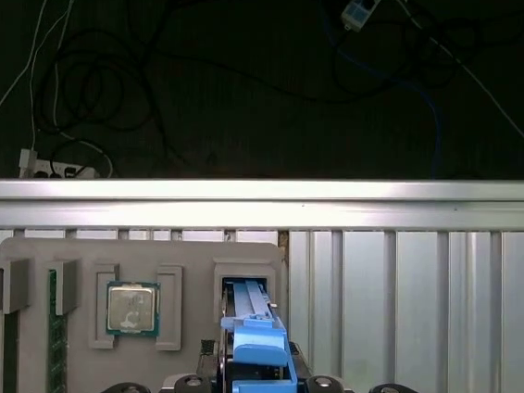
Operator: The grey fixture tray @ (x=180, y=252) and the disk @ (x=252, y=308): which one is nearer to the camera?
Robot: The disk.
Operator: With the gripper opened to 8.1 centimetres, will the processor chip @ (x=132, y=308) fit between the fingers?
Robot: Yep.
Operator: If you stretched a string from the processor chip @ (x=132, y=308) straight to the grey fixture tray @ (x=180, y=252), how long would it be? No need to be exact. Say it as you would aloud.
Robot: Five centimetres.
